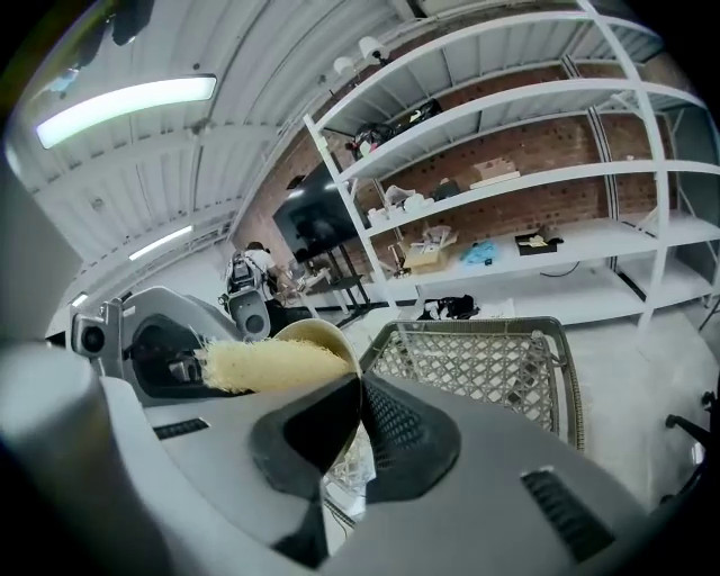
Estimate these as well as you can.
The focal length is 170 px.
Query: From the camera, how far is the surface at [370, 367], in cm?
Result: Close to 52.9 centimetres.
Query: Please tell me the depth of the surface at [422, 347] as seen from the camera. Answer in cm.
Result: 51.6 centimetres from the camera.
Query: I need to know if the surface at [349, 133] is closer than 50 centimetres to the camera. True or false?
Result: false
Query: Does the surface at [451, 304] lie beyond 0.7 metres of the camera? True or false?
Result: true
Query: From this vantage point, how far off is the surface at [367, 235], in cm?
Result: Roughly 111.7 centimetres from the viewpoint.
